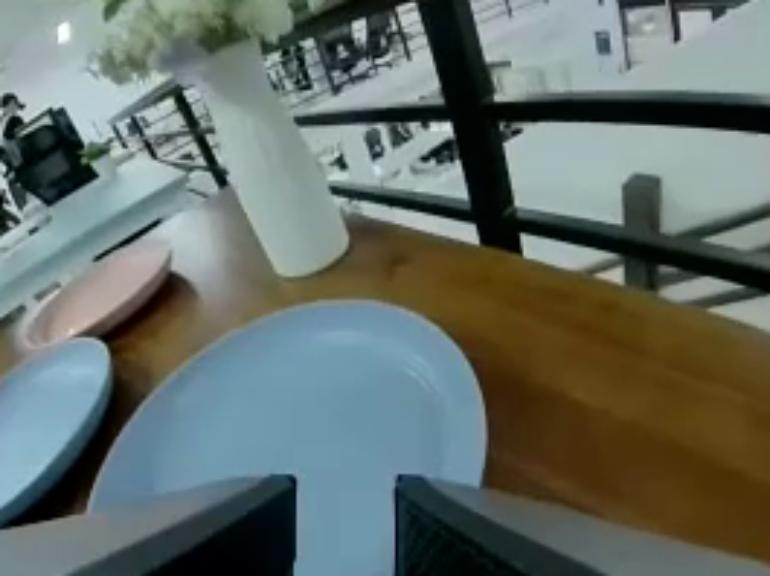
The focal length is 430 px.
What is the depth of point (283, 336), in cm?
31.9
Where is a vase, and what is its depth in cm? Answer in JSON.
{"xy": [277, 181], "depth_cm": 42.0}
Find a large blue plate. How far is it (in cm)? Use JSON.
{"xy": [344, 400], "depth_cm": 26.3}
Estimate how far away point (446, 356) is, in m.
0.235
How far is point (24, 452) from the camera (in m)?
0.354
